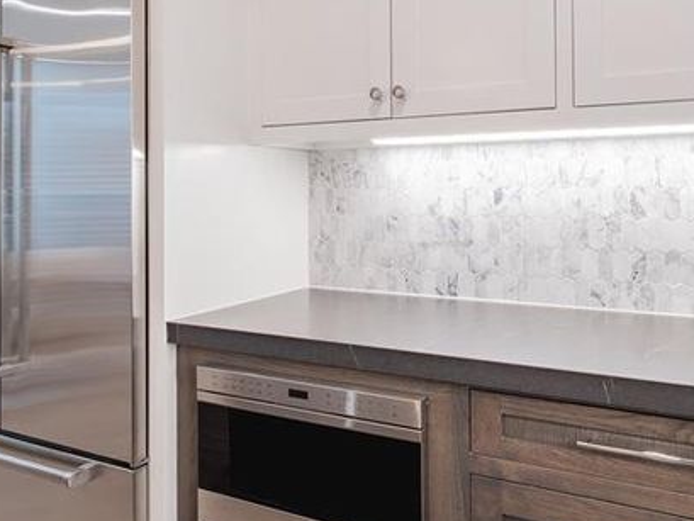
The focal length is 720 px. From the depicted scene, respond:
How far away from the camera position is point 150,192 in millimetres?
1878

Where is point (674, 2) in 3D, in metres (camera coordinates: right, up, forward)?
(0.73, 0.57, 1.50)

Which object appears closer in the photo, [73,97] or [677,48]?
[677,48]

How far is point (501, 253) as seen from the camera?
6.88 feet

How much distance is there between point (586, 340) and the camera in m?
1.61

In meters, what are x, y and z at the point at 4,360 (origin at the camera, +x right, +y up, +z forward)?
(-0.95, -0.27, 2.12)

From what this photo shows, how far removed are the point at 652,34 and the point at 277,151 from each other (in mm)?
1199

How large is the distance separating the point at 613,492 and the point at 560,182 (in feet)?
3.00

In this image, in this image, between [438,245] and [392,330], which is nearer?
[392,330]

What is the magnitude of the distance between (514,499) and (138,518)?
3.30ft

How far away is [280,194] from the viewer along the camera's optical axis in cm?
232

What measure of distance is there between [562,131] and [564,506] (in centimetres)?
84

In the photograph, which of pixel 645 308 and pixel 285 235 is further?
pixel 285 235

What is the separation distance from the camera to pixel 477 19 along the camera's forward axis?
1745 millimetres

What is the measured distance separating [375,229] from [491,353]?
0.89 metres

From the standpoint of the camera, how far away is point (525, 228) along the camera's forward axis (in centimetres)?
205

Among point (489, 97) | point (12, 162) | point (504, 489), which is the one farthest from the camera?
point (12, 162)

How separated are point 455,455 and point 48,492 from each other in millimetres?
1188

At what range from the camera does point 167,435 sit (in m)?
1.94

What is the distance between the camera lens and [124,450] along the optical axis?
193 centimetres

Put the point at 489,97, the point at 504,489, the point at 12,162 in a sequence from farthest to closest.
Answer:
the point at 12,162
the point at 489,97
the point at 504,489

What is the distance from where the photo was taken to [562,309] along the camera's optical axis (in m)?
1.99

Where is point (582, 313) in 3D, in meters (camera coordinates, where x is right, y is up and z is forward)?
(0.64, -0.14, 1.94)
